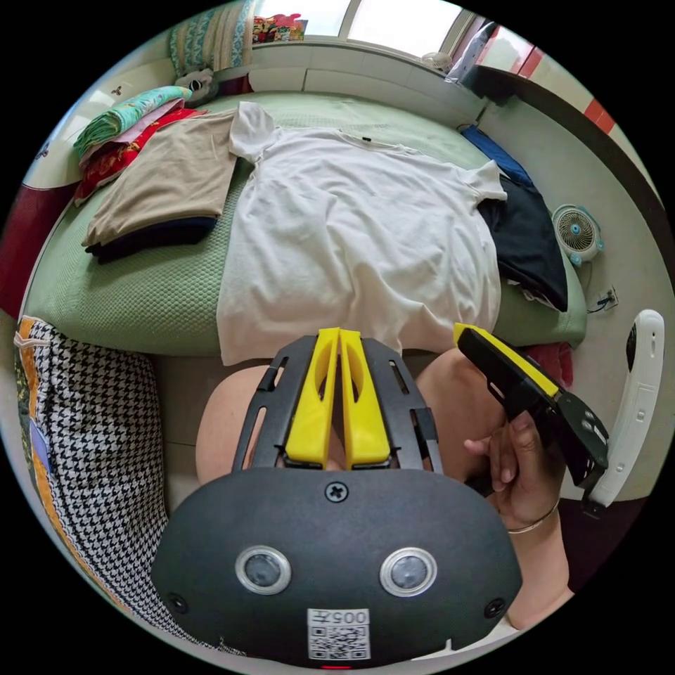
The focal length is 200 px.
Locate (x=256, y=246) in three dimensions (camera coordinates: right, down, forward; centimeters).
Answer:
(-12.1, -13.7, 24.8)

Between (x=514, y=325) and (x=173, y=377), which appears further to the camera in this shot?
(x=173, y=377)

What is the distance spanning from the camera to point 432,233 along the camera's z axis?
0.301 meters

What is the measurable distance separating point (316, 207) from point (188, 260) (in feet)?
0.720

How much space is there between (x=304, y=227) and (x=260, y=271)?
92 mm

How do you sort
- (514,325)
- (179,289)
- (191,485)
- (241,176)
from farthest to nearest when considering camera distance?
(191,485) > (514,325) > (241,176) > (179,289)

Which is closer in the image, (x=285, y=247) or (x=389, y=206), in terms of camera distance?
(x=285, y=247)

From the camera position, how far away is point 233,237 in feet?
0.798

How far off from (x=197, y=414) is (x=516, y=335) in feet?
3.372

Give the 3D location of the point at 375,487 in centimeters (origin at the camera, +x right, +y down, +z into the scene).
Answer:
(1.0, 4.2, 4.8)

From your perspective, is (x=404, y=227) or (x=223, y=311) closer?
(x=223, y=311)

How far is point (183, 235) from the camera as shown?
0.229 meters

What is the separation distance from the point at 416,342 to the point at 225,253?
334 mm

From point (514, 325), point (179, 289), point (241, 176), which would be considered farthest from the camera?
point (514, 325)

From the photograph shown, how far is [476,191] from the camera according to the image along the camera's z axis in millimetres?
328

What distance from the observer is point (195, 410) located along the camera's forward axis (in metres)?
0.592

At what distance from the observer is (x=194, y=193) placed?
20.9 cm

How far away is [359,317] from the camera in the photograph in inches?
10.73

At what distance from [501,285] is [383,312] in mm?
274

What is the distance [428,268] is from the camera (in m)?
0.282

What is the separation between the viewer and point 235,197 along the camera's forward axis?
0.268 meters

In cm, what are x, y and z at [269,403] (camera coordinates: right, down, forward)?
(-3.0, 2.5, 7.7)

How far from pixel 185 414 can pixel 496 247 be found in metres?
1.050
